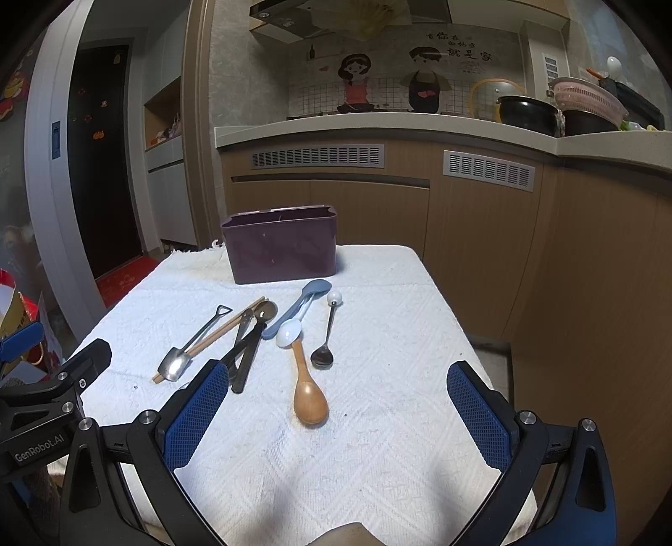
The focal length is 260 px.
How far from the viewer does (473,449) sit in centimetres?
16.7

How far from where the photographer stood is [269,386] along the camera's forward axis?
0.244 meters

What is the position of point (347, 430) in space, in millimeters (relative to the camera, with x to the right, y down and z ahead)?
(9, 126, 200)

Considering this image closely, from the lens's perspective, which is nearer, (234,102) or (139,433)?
(139,433)

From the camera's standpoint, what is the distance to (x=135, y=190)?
1.680 meters

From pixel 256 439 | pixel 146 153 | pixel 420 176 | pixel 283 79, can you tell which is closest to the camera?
pixel 256 439

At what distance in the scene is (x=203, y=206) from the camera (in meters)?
1.072

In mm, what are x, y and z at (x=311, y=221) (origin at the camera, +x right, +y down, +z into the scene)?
(-39, -98, 392)

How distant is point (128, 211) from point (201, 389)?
2.587 meters

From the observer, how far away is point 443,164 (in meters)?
0.684

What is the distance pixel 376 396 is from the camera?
0.760 feet

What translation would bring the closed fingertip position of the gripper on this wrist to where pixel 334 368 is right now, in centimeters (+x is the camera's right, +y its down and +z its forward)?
(-0.3, 5.2, 13.7)

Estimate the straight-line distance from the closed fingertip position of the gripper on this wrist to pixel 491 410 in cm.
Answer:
8.0

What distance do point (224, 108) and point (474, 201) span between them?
1.180m

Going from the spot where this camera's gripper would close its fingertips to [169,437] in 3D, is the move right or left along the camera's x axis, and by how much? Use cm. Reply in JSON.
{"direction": "left", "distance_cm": 5.2}

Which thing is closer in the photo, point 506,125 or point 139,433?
point 139,433

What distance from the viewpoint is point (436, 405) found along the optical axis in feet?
0.707

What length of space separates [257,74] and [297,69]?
31.3 cm

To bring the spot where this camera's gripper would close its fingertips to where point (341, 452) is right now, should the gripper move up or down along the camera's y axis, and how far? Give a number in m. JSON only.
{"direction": "down", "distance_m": 0.101}

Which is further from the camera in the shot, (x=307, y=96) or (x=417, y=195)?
(x=307, y=96)

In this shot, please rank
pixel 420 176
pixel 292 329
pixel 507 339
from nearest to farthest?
1. pixel 292 329
2. pixel 420 176
3. pixel 507 339

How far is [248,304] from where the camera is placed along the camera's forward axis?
37.5cm

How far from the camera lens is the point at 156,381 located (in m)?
0.230

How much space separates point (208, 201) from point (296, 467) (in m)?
1.199

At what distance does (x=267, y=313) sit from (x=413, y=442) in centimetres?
25.0

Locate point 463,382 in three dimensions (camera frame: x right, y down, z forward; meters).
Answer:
(0.051, 0.039, 0.090)

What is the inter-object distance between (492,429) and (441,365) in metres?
0.211
